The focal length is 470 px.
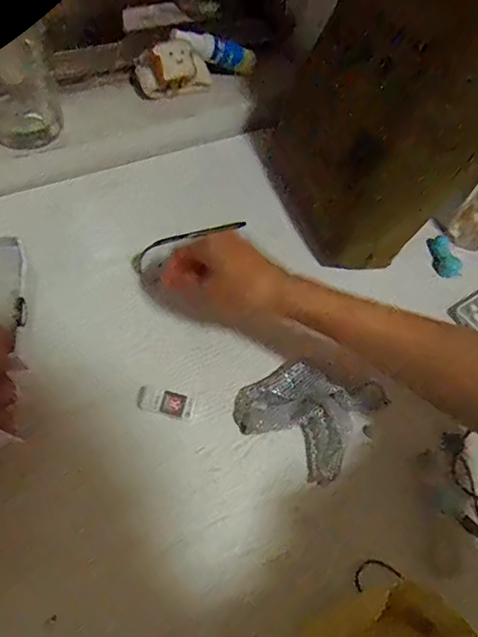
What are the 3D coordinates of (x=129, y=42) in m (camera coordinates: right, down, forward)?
(-0.129, -0.327, 0.561)

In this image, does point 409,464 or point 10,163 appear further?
point 10,163

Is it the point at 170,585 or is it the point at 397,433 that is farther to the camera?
the point at 397,433

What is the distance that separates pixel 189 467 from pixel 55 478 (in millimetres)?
106

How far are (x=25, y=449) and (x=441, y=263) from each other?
1.563 feet

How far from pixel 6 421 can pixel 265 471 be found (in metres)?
0.208

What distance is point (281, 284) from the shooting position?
37.2cm

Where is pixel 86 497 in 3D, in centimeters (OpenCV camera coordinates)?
(-12.0, 14.1, 37.2)

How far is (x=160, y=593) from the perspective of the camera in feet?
1.153

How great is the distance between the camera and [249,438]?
1.363ft

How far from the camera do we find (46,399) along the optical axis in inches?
14.93

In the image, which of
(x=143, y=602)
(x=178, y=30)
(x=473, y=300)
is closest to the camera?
(x=143, y=602)

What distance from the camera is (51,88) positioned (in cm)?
52.2

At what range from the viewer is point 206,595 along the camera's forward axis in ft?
1.163

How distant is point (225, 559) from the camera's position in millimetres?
368

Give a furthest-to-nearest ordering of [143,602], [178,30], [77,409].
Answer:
[178,30] > [77,409] > [143,602]

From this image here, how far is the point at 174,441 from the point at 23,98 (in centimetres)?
40.4

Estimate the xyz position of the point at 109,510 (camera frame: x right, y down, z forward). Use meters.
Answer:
(-0.102, 0.151, 0.374)

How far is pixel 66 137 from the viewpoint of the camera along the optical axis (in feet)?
1.843

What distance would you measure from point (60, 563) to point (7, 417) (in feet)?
0.369

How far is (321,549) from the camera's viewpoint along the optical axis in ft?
1.234

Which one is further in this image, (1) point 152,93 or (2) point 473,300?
(1) point 152,93
